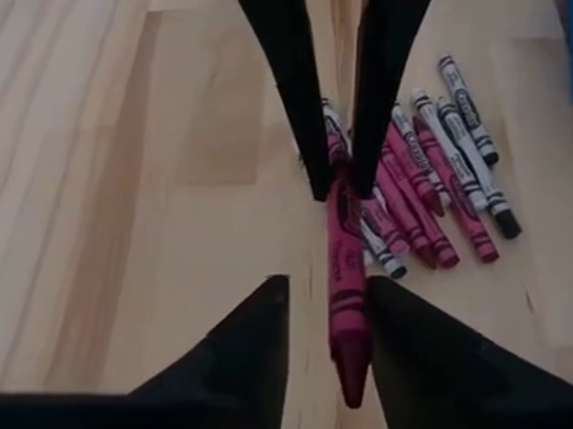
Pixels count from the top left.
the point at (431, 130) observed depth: 10.6in
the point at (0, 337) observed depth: 9.6in
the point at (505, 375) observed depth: 2.5in
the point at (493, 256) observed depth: 9.1in
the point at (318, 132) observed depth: 5.3in
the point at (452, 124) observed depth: 10.6in
